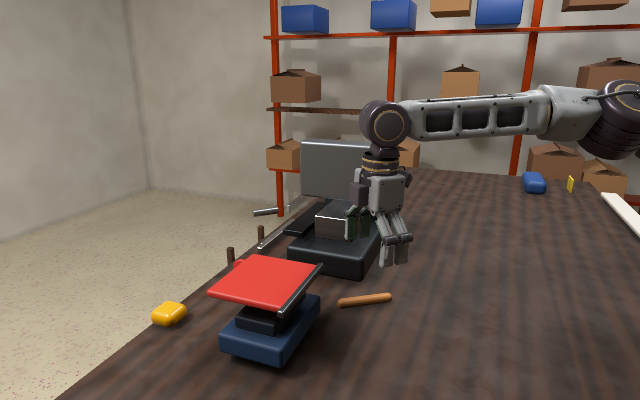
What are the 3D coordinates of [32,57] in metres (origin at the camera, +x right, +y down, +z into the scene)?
(-2.266, -1.123, 3.176)

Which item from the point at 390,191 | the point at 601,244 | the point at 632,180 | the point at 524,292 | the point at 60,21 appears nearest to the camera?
the point at 390,191

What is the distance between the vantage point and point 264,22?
11.412 feet

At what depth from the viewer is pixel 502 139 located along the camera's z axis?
120.78 inches

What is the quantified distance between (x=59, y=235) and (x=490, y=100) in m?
3.56

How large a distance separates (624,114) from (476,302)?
405 millimetres

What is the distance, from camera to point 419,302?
78.5cm

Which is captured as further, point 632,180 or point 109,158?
point 109,158

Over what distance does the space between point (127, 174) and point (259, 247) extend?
3.72 metres

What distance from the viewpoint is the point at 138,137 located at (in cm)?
426.4

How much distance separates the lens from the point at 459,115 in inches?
25.32

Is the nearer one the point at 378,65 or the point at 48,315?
the point at 48,315

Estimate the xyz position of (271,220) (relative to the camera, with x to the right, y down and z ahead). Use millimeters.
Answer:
(-431, 182, 3579)

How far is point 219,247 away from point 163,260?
40.5 centimetres

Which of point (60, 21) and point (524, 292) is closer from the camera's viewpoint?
point (524, 292)

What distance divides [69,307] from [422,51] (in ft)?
9.60

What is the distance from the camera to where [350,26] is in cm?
323.0

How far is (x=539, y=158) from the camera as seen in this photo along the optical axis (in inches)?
95.34

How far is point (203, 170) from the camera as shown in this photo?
4.18 m

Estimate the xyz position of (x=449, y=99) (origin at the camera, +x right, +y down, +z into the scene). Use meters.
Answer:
(0.222, -0.172, 0.690)

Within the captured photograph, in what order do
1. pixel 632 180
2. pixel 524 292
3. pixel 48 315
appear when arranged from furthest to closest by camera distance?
pixel 632 180, pixel 48 315, pixel 524 292

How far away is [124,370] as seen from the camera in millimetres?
609

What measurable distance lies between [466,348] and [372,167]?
1.090ft
